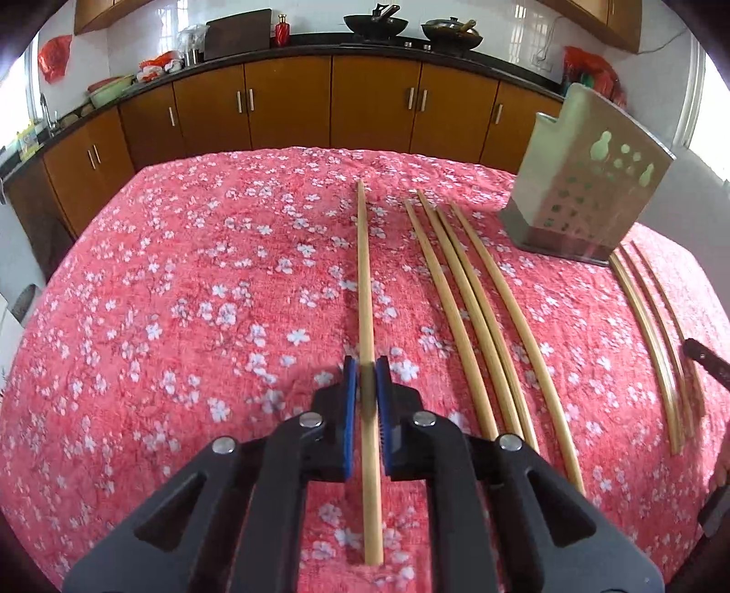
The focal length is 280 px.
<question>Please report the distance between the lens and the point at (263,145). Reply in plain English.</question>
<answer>Estimated at 1134 millimetres.</answer>
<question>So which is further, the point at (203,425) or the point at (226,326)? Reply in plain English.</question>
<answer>The point at (226,326) is the more distant one.</answer>
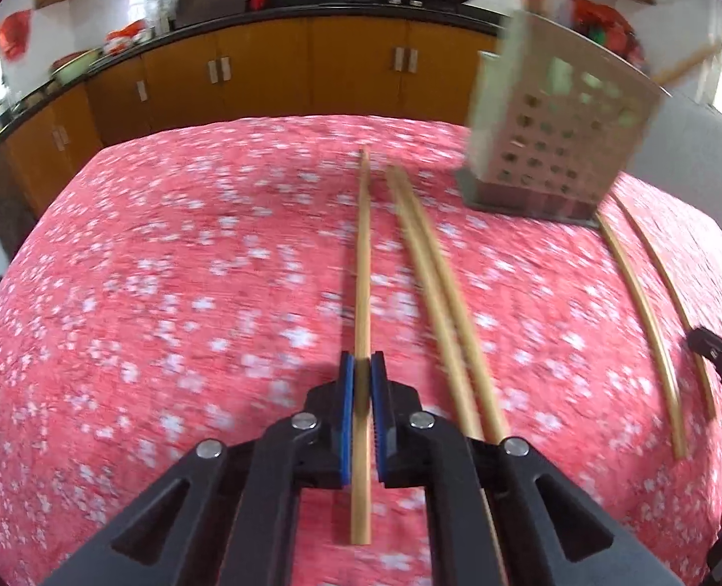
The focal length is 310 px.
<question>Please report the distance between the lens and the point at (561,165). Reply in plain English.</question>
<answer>Estimated at 166 millimetres.</answer>
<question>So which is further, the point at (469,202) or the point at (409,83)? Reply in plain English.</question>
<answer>The point at (409,83) is the more distant one.</answer>
